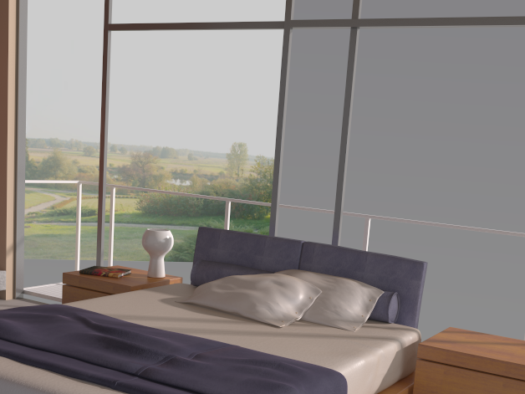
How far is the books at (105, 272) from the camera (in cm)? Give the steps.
Edge pixels: (82, 269), (130, 273)
Real size ≈ 34.7 cm
Size in pixels = √((130 - 82)² + (273 - 269)²) = 48 px
Focal length ≈ 740 px
Distance from the camera = focal length · real size / size in pixels = 740 · 34.7 / 48 = 535.0 cm
